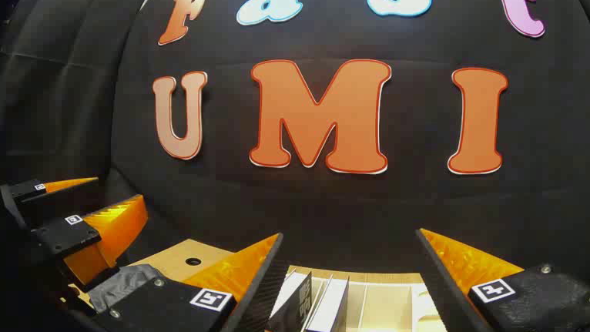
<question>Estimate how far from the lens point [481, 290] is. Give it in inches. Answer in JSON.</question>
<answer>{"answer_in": 2.5}</answer>
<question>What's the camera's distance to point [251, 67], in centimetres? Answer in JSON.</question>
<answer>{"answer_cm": 61.8}</answer>
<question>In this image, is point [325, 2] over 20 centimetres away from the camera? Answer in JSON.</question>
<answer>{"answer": true}</answer>
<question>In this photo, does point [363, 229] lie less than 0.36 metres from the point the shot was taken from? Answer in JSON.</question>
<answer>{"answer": false}</answer>
